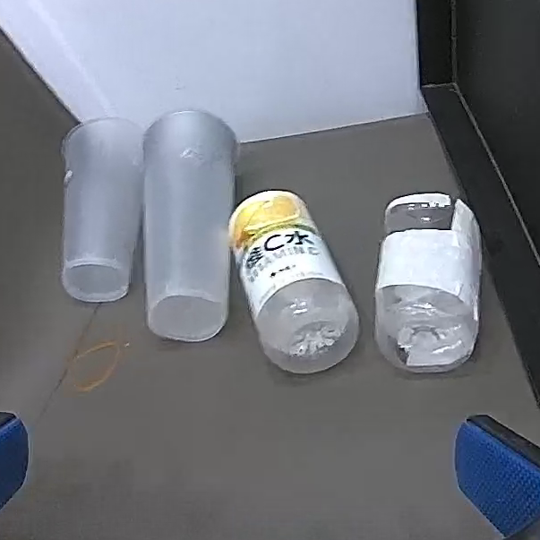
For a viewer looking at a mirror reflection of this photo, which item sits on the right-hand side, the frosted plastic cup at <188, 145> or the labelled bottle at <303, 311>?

The frosted plastic cup

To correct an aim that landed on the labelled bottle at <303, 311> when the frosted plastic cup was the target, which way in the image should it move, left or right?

Left

